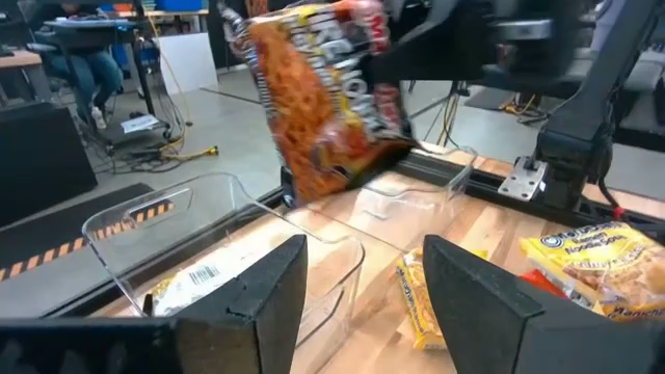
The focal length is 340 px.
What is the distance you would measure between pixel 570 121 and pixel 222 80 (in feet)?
17.092

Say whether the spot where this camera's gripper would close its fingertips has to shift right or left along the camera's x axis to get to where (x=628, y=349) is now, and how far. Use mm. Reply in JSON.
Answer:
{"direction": "right", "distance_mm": 24}

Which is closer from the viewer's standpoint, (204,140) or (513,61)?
(513,61)

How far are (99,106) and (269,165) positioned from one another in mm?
1786

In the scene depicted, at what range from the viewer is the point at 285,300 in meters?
0.078

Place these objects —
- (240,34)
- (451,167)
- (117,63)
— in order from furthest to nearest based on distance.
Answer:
1. (117,63)
2. (451,167)
3. (240,34)

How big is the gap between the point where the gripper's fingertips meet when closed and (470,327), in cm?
4.1

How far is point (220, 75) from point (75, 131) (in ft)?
11.248

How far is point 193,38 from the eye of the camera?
13.726ft

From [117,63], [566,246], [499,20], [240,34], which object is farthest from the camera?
[117,63]

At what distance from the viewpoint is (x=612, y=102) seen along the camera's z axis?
0.446 meters

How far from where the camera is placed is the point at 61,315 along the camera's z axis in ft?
1.127

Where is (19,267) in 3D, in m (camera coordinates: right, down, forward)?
(-1.522, 0.373, 1.604)

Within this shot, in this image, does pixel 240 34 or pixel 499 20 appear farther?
pixel 499 20

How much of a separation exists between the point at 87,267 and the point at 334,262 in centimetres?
168.6

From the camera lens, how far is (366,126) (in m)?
0.208

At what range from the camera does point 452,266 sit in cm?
8.3

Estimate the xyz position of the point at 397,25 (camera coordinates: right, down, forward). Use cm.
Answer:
(4.7, -12.5, 25.3)

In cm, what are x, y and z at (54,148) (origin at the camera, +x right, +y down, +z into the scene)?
(-168.9, -25.2, 200.0)

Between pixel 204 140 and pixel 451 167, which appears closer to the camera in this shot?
pixel 451 167

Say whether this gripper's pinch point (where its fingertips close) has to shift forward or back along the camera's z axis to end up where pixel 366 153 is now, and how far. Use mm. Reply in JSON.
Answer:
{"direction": "forward", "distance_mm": 102}

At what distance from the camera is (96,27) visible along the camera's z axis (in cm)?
262.8

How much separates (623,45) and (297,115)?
475 mm

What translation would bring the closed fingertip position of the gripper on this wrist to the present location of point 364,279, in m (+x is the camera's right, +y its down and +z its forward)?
(0.025, 0.091, 0.303)

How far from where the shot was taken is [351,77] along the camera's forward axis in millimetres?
205

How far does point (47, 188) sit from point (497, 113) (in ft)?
13.135

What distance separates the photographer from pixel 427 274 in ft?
0.330
